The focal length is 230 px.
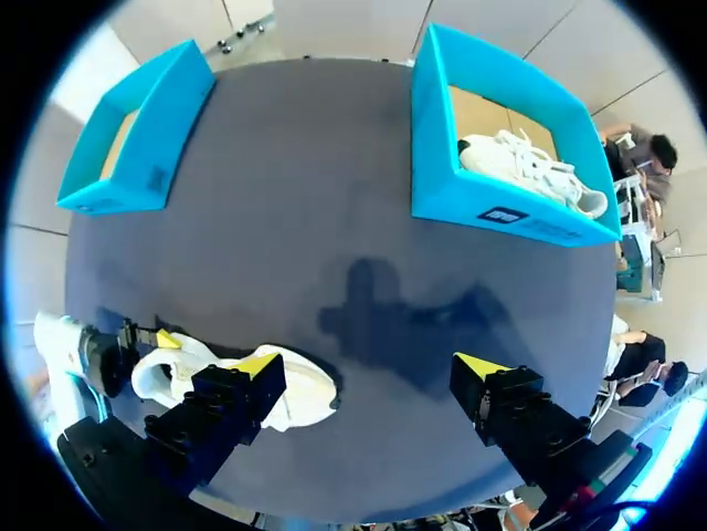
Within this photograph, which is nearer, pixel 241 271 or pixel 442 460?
pixel 241 271

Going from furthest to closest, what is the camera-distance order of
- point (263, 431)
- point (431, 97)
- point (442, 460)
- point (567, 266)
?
point (567, 266) > point (442, 460) > point (263, 431) > point (431, 97)

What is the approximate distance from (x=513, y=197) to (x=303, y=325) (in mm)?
290

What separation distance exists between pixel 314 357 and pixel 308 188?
0.755 ft

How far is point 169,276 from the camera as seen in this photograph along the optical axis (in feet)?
0.885

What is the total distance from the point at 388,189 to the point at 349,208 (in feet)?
0.200

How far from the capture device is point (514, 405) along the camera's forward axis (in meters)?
0.060

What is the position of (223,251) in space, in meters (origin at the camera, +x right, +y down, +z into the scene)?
(-0.205, -0.029, 0.283)

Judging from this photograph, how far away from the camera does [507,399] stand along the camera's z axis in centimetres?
6.5

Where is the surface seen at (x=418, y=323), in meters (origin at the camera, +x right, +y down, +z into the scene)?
(0.068, 0.070, 0.309)

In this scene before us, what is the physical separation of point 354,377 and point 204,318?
0.235 meters

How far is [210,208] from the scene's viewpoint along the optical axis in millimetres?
281

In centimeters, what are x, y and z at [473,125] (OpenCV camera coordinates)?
(18.8, -26.4, 32.8)

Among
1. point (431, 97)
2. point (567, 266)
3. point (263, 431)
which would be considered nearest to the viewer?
point (431, 97)

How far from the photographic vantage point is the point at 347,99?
30.9 cm

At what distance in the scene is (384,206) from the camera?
1.013 ft

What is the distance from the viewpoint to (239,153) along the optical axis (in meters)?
0.288

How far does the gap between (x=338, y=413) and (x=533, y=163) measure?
0.462m

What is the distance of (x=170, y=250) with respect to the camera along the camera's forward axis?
0.271 m

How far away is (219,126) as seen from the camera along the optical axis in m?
0.284

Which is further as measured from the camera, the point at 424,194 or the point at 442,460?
the point at 442,460

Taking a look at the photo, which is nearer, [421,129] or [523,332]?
[421,129]

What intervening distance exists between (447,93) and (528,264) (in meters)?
0.301
